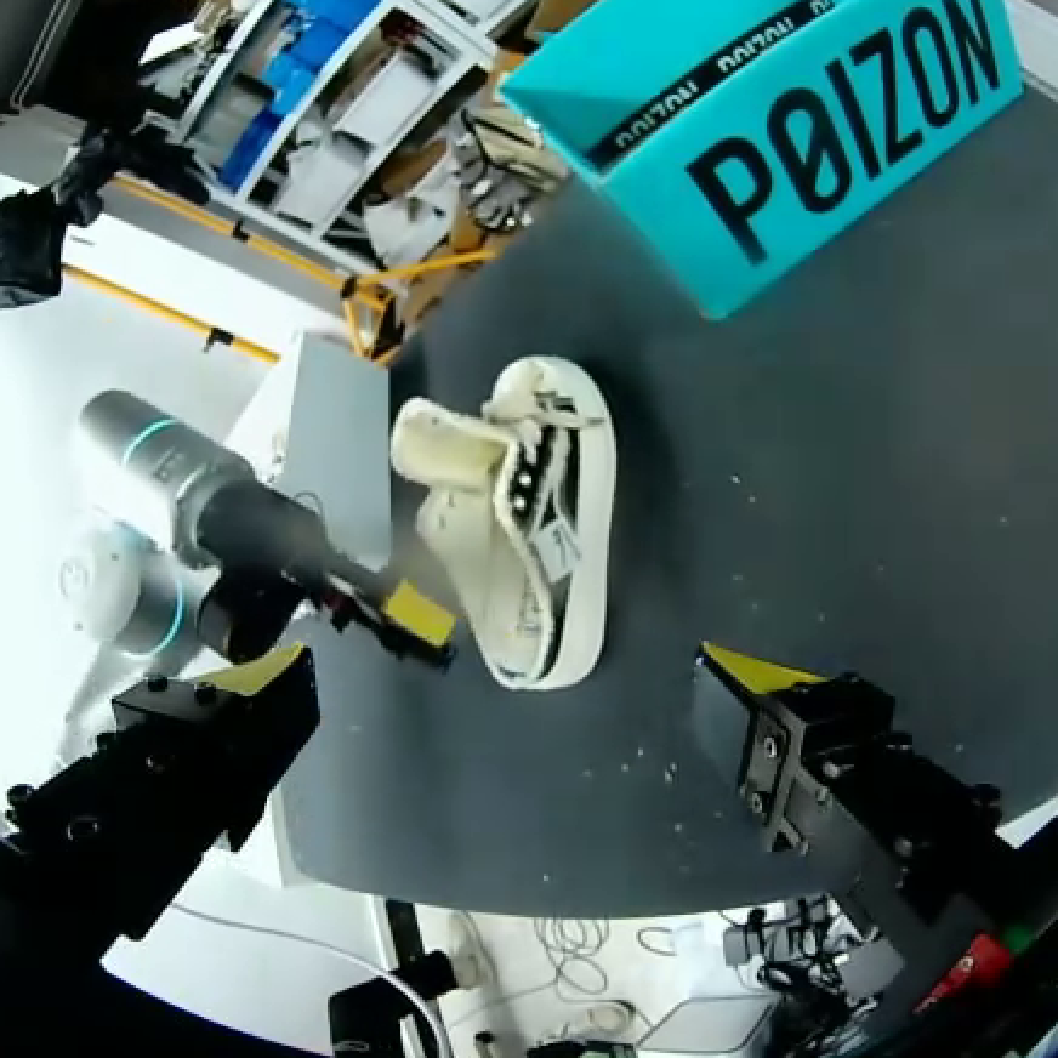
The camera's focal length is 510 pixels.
the shoe located at (552, 520) width estimate: 13.4 cm.
object length the shoe located at (552, 520): 21.1 cm.
estimated depth of the shoe located at (552, 520): 34.1 cm.
distance camera to the shoebox located at (797, 105): 20.2 cm.
